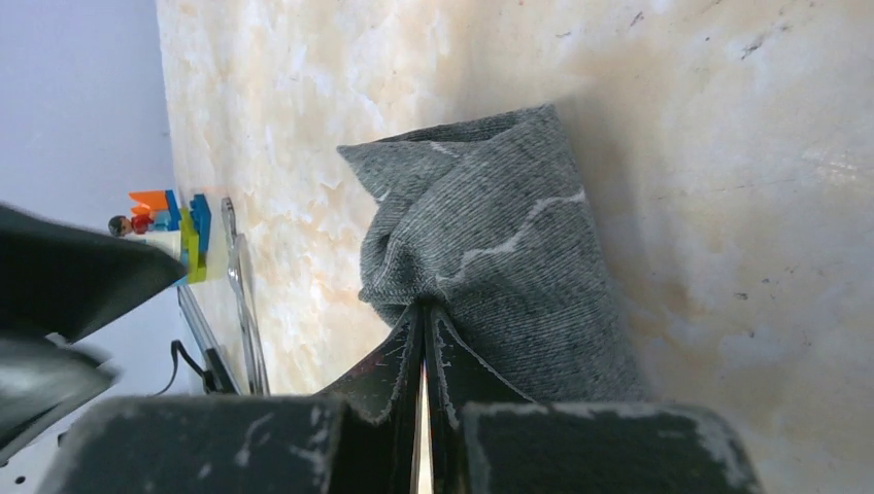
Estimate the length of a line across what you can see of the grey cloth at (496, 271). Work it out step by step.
True size ≈ 7.0 cm
Edges: (362, 299), (599, 250)
Size in the image = √((599 − 362)² + (299 − 250)²) = 242 px
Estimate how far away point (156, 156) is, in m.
0.62
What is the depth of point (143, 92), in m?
0.58
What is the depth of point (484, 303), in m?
0.12
